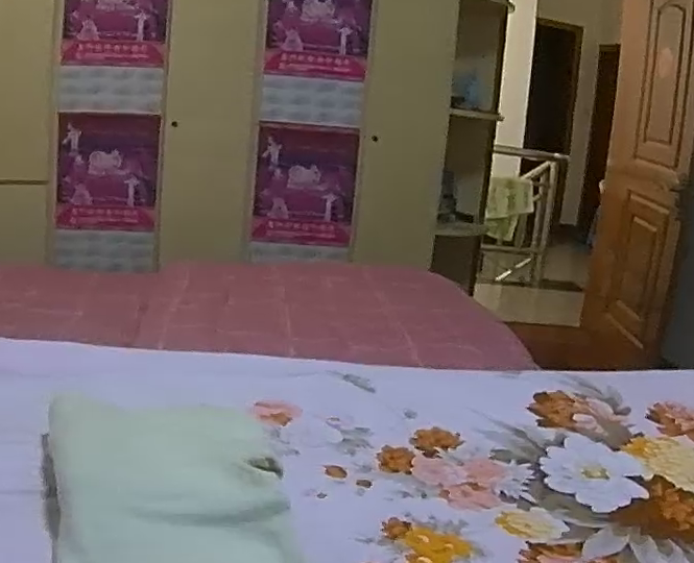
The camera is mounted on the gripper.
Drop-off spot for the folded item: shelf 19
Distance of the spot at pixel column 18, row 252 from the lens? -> 2.82 metres
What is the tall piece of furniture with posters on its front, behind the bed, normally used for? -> It is normally used for storing clothes and other belongings.
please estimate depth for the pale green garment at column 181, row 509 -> 0.55 metres
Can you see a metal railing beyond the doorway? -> Yes, there is a metal railing beyond the doorway.
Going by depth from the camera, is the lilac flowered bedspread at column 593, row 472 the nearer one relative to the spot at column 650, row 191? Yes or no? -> yes
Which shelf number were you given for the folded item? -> The folded item should go on shelf 19.
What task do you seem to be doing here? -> Folding a piece of clothing
